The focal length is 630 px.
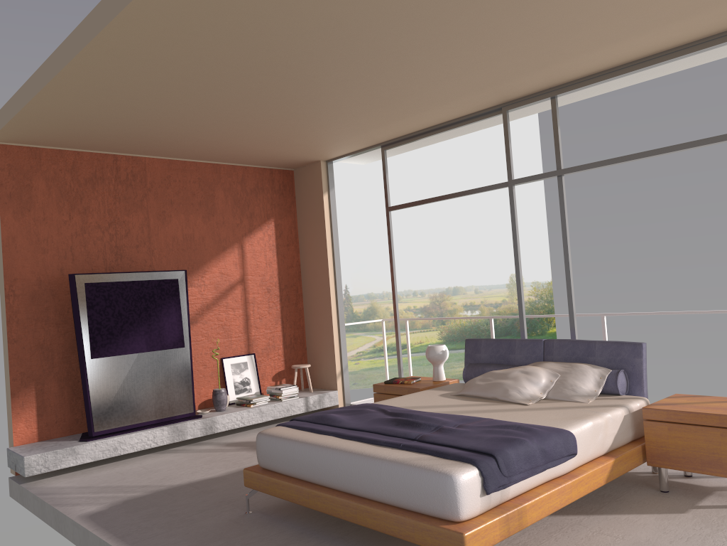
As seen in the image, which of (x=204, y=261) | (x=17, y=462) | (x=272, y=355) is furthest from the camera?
(x=272, y=355)

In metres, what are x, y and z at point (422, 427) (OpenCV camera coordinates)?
(0.36, 0.95, 3.88)

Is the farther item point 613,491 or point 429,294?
point 429,294

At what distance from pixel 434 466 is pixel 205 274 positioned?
482 cm

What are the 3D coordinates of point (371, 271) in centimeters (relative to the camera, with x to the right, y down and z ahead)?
(32, -4, 2489)

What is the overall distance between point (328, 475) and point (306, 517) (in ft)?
2.15

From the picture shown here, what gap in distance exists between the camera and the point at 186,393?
260 inches

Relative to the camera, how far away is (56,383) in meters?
6.20

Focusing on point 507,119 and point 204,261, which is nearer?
point 507,119

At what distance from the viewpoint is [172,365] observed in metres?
6.55

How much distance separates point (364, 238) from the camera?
2492 cm

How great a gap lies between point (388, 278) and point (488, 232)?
4.38 m

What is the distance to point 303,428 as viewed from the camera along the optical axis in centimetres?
428

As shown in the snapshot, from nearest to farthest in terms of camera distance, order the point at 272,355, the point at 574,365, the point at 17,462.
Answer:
the point at 574,365 < the point at 17,462 < the point at 272,355

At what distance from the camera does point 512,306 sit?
82.4 ft

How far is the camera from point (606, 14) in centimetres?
412

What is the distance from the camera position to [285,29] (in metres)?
3.97

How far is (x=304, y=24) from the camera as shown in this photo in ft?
12.9

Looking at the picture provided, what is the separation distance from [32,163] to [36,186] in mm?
225

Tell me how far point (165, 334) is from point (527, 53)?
440 cm

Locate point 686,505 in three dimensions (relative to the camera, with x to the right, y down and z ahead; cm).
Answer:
(201, 145, 391)

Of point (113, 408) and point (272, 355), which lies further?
point (272, 355)

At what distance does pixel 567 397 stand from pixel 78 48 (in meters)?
4.12
